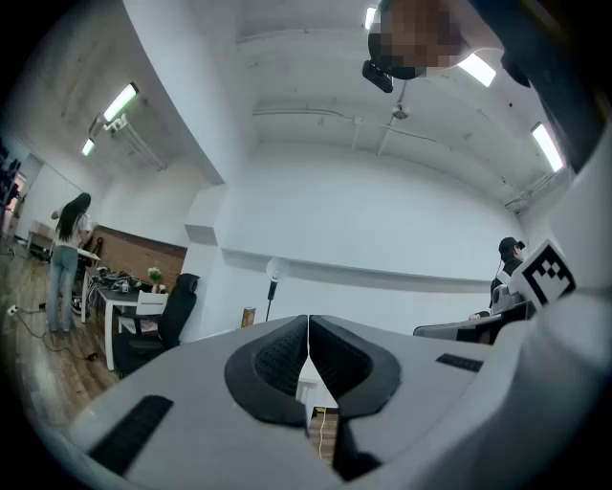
- Distance (point (320, 203), the lamp @ (273, 279)): 3.0 ft
- farther from lens, point (175, 200) or the lamp @ (273, 279): point (175, 200)
- point (185, 208) ↔ point (399, 136) distance: 9.6 ft
